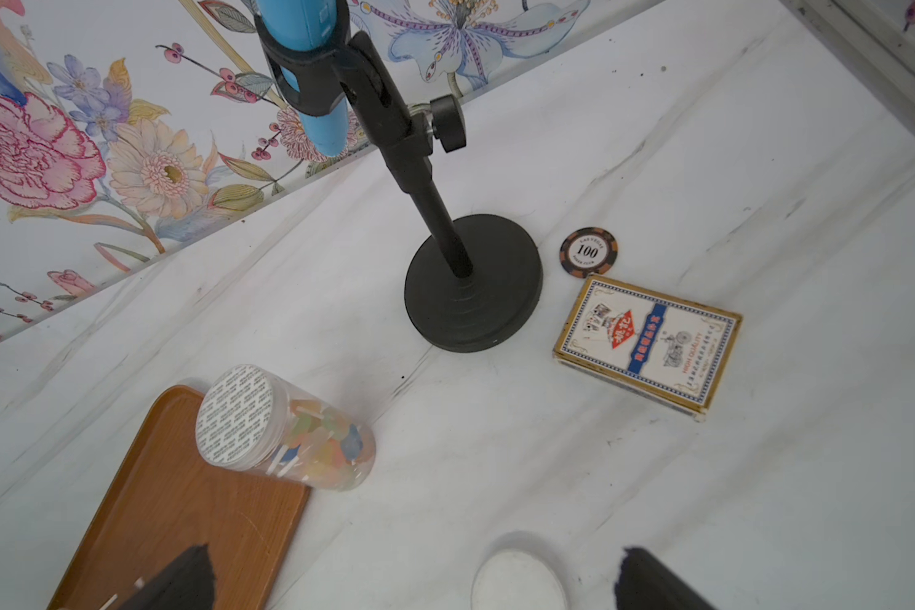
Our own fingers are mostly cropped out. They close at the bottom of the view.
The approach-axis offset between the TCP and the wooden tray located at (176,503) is 21.0 cm.
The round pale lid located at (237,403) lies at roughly 22.8 cm from the camera.
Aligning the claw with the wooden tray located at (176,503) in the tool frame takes 21.8 cm to the left and 20.0 cm down.
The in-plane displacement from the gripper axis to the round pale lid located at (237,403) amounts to 9.9 cm to the left and 4.1 cm down.
